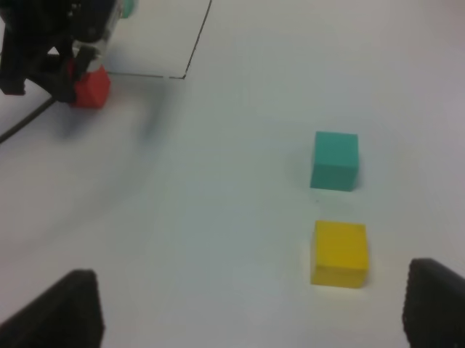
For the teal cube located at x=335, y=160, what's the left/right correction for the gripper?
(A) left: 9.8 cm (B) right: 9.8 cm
(B)
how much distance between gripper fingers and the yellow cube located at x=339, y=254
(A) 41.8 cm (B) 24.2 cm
(B)
